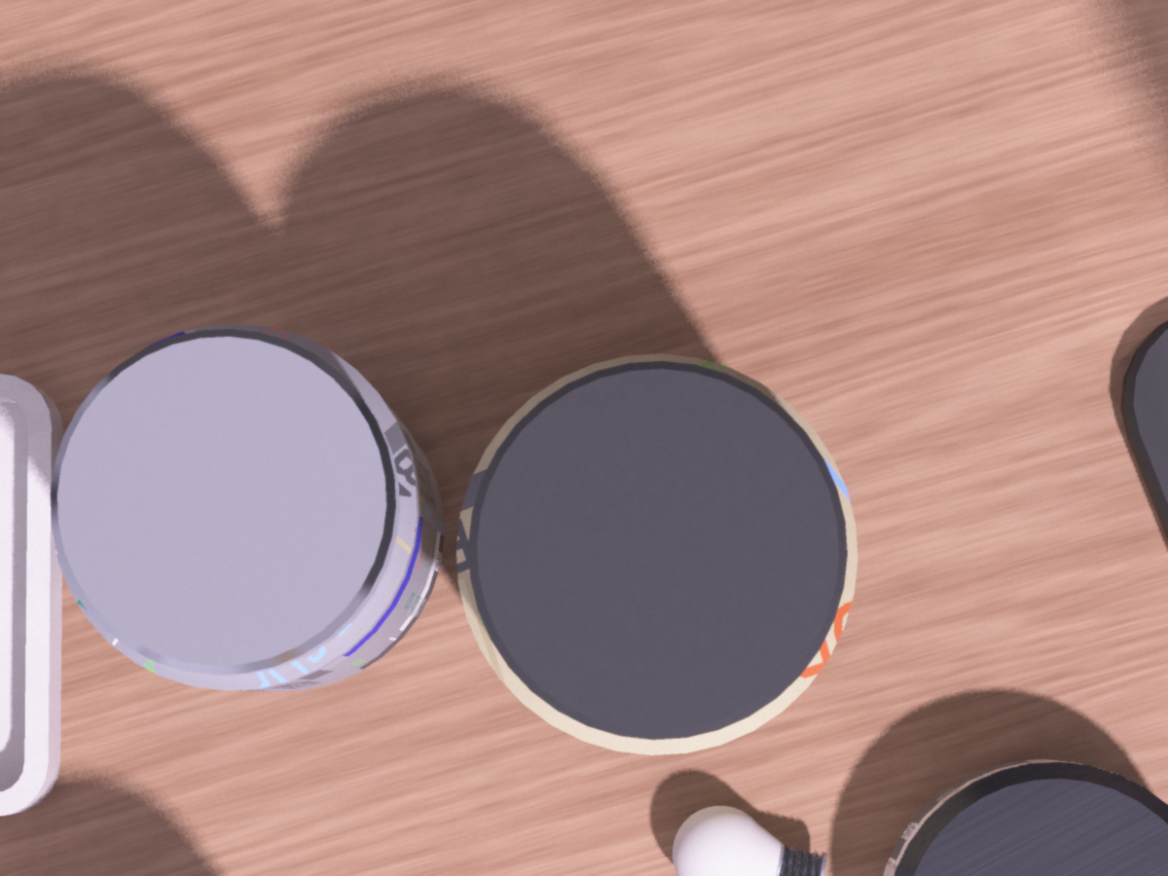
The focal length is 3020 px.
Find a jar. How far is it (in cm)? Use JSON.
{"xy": [245, 512], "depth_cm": 65.7}
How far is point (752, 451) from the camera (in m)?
0.652
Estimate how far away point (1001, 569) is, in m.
0.784
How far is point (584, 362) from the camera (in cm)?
79.0
